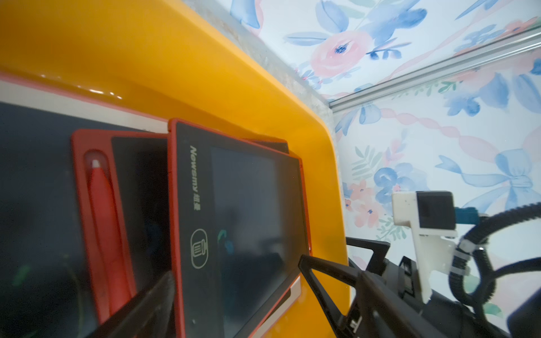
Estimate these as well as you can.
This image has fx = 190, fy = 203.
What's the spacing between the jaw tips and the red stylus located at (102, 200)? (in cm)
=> 9.6
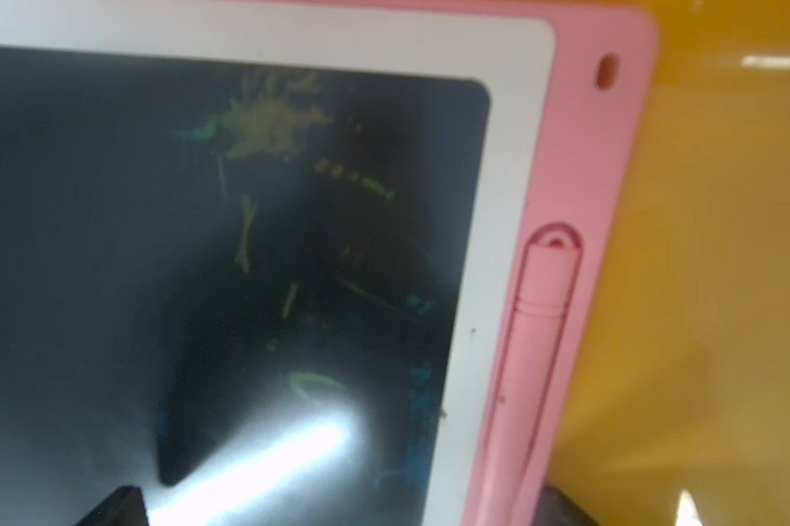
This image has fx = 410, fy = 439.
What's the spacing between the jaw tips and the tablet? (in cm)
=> 7.1
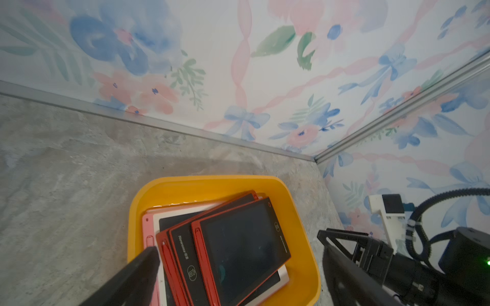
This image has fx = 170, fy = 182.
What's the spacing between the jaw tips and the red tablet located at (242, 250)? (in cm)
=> 27.4
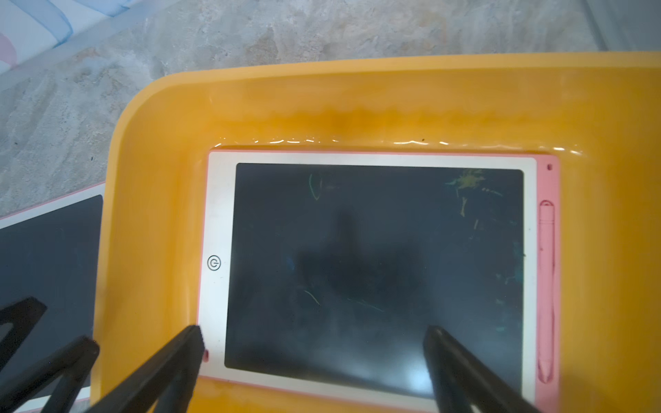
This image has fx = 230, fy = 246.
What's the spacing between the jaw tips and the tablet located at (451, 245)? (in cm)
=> 12.6
